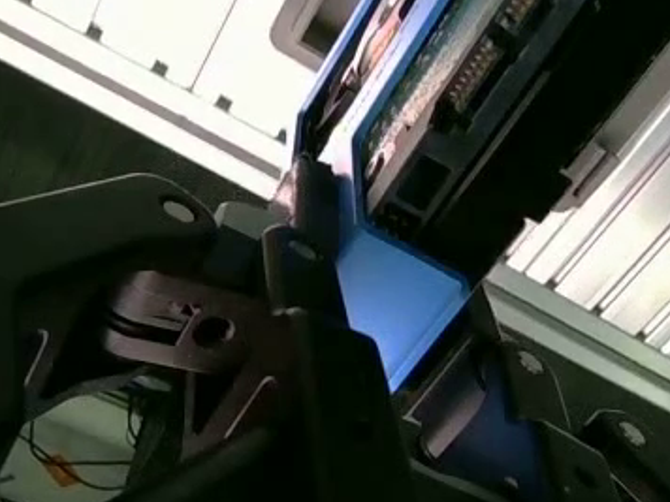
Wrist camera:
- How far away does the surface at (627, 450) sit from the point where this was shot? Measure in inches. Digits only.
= 4.6
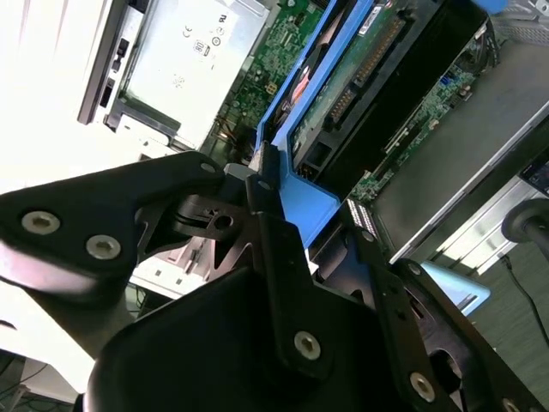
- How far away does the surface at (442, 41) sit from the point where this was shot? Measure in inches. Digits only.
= 4.4
